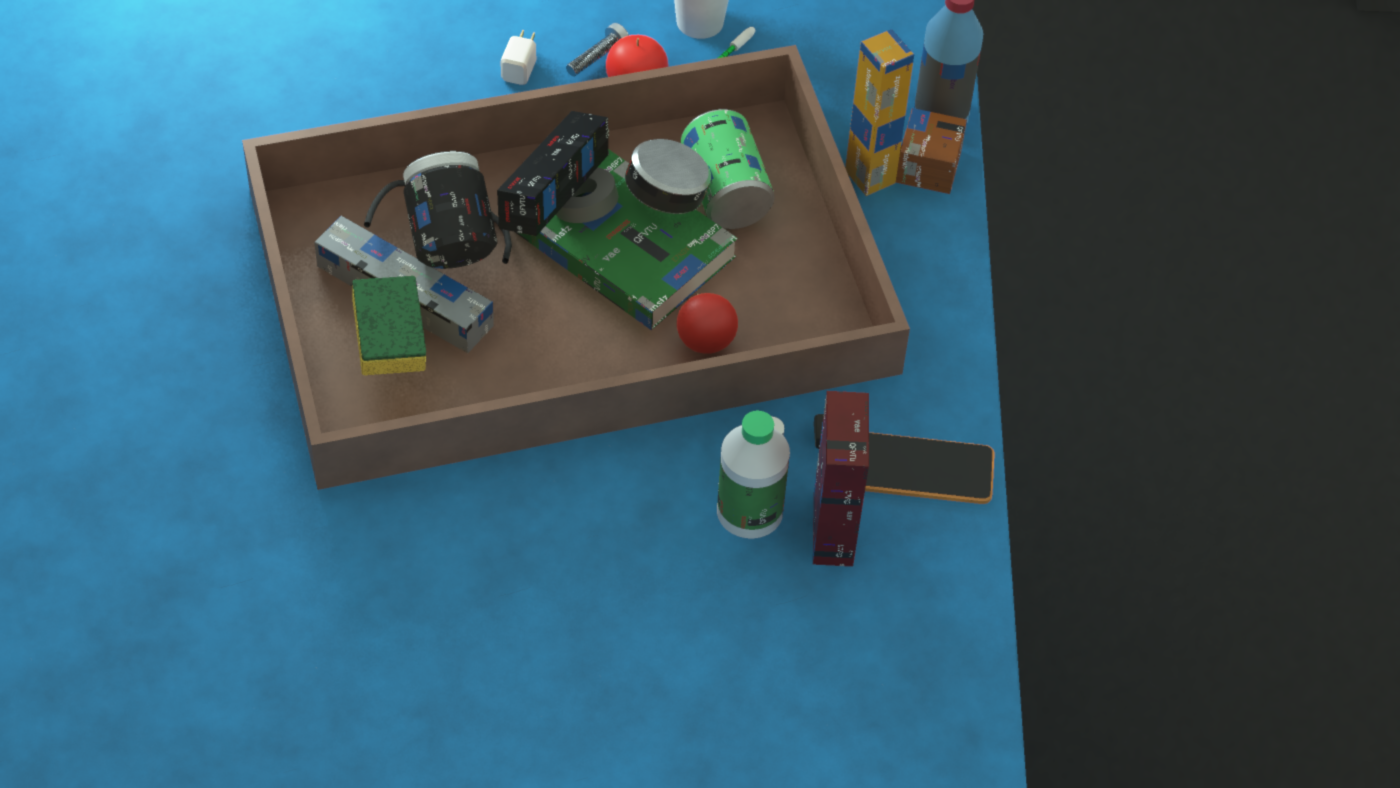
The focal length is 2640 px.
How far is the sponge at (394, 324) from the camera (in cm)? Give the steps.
Real size ≈ 6.5 cm
Endpoints: (356, 329), (421, 321)
Size in pixels = √((421 - 356)² + (329 - 321)²) = 65 px
Distance = focal length · real size / size in pixels = 2640 · 6.5 / 65 = 264.0 cm
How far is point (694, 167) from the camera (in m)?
2.72
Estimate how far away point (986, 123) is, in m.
3.71
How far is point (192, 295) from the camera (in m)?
2.71
